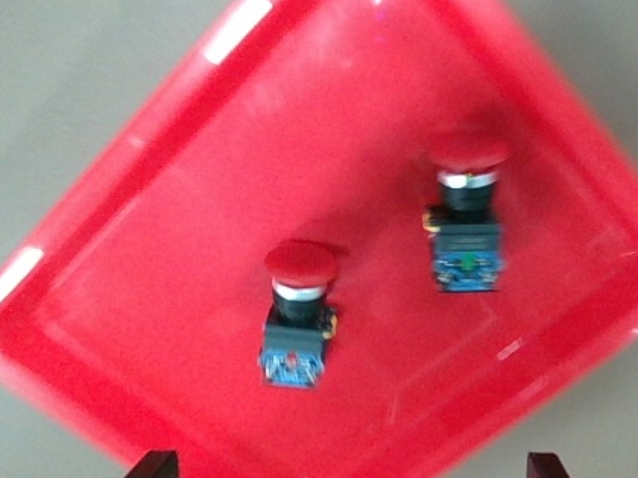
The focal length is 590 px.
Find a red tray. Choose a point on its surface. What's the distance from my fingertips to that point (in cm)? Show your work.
Where the fingertips would meet: pixel (355, 465), depth ≈ 16.4 cm
Red tray: pixel (176, 222), depth ≈ 31.9 cm
Ahead = object depth - fingertip depth = 31.9 - 16.4 = 15.5 cm
Right of the fingertips ≈ -10.6 cm
Down from the fingertips ≈ -7.4 cm
Distance = sqrt(ahead^2 + right^2 + down^2) = sqrt(15.5^2 + (-10.6)^2 + (-7.4)^2) = 20.2 cm
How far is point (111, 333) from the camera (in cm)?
34.8
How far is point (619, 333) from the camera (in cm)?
33.1
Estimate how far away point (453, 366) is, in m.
0.364
